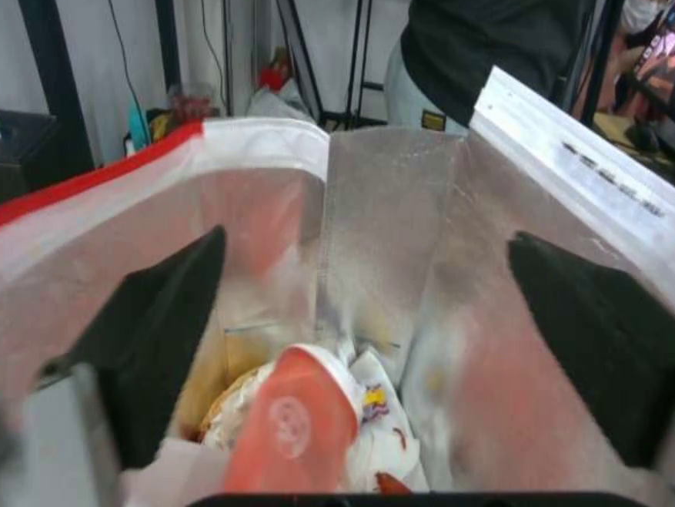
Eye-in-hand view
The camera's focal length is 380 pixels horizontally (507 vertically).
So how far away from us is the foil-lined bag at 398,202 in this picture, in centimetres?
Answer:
31.4 cm
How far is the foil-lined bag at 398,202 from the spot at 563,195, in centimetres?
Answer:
12.2 cm
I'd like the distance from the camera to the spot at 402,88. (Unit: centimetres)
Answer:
80.9 cm
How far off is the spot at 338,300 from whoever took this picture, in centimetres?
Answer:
35.1 cm
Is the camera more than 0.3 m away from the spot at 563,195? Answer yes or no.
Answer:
no
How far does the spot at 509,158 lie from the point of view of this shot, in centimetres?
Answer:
25.6 cm
